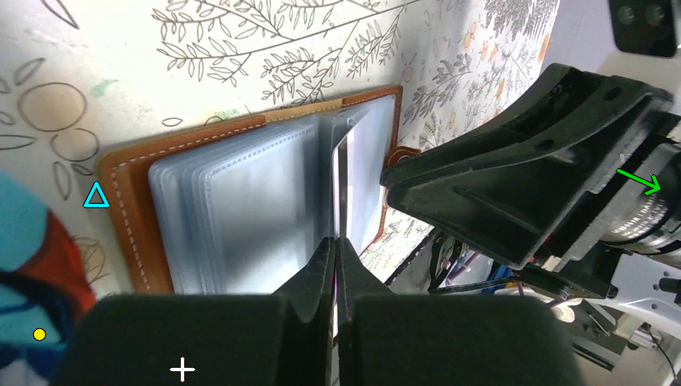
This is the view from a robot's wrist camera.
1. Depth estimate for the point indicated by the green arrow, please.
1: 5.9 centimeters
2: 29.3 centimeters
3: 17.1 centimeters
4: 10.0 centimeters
3
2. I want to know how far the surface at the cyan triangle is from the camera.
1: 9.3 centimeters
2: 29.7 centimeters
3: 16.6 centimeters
1
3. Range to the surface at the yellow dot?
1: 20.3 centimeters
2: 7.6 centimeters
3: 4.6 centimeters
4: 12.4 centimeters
2
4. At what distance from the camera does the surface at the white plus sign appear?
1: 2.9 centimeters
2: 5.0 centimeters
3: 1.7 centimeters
1
